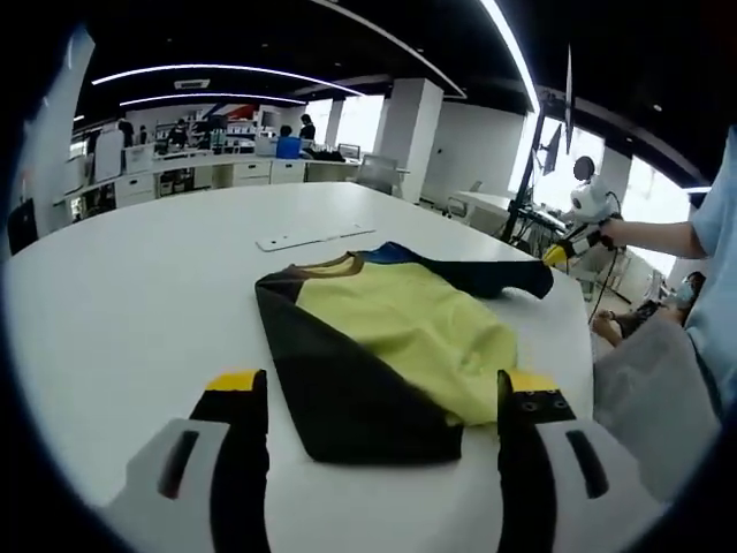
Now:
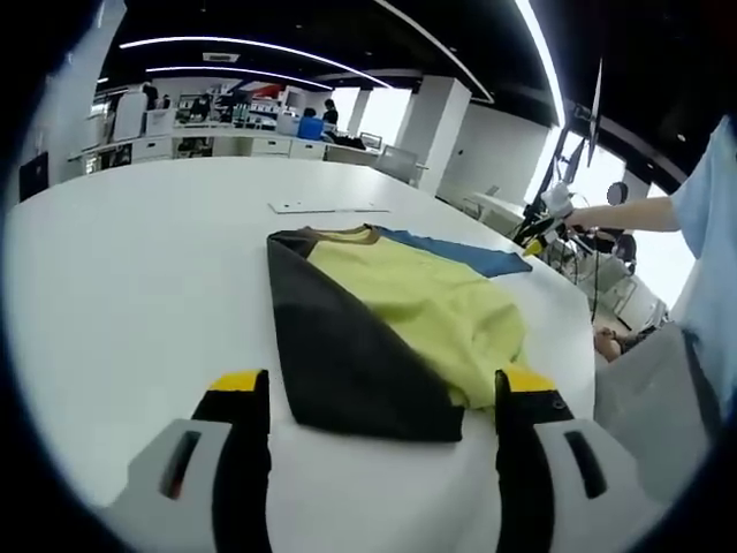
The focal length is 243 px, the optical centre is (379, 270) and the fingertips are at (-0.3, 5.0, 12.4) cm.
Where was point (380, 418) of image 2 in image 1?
[382, 447]
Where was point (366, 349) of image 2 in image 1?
[362, 386]
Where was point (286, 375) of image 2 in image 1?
[292, 418]
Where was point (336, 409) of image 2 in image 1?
[341, 443]
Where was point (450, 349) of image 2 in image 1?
[443, 377]
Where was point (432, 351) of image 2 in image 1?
[425, 381]
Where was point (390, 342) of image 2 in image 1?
[385, 376]
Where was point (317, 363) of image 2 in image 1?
[318, 404]
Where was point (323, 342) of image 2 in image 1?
[321, 385]
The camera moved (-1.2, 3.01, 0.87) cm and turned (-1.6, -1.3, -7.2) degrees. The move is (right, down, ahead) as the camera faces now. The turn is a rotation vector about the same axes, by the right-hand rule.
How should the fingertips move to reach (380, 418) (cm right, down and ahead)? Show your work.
Match in image 1: (382, 447)
Lens distortion: too large to triangulate
Depth ≈ 14.3 cm
Right of the camera ≈ 0.0 cm
Down from the camera ≈ 10.1 cm
Offset = (right, down, depth) - fingertips = (0.0, 10.1, 14.3) - (-0.3, 5.0, 12.4) = (0.3, 5.1, 1.9) cm
Between the fingers? no
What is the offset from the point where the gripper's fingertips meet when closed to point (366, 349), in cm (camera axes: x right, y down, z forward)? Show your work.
Match in image 1: (362, 386)
Lens distortion: too large to triangulate
Depth ≈ 18.3 cm
Right of the camera ≈ -1.0 cm
Down from the camera ≈ 6.2 cm
Offset = (right, down, depth) - fingertips = (-1.0, 6.2, 18.3) - (-0.3, 5.0, 12.4) = (-0.7, 1.2, 5.9) cm
Between the fingers? no
